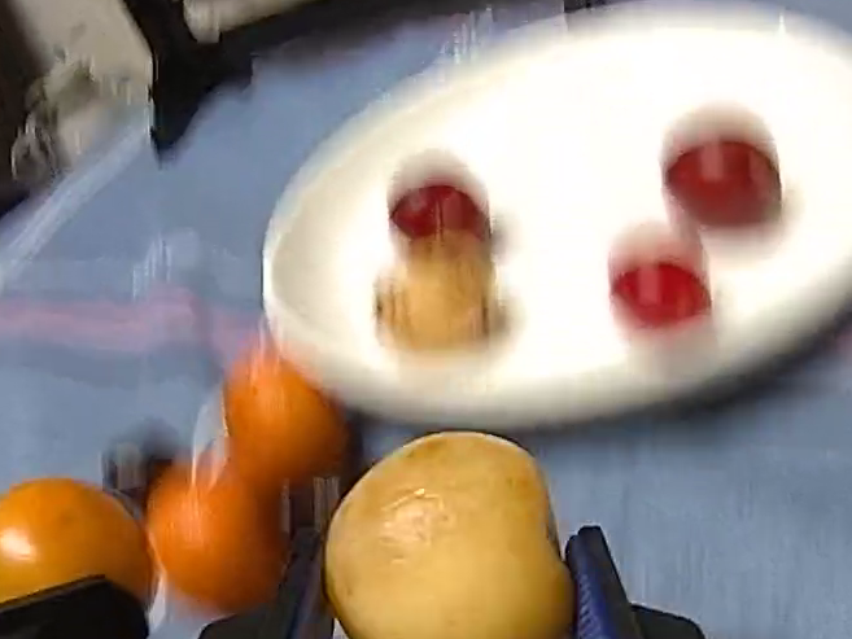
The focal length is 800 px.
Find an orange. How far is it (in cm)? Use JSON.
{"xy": [44, 535], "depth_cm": 12.8}
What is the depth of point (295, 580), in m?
0.105
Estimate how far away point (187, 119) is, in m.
0.599
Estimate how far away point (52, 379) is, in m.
0.377
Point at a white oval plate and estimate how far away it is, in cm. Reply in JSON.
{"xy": [563, 121], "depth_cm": 36.4}
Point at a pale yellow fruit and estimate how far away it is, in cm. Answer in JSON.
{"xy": [448, 577], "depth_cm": 10.0}
